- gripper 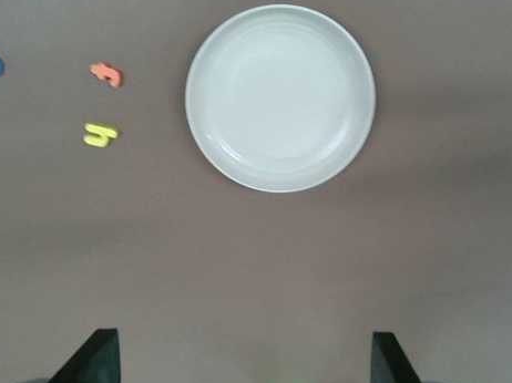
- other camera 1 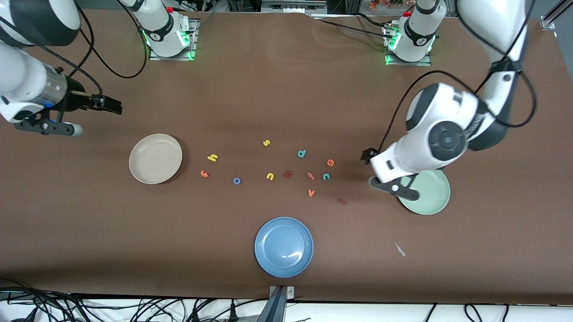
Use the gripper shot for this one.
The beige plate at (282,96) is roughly 19.9 cm across.
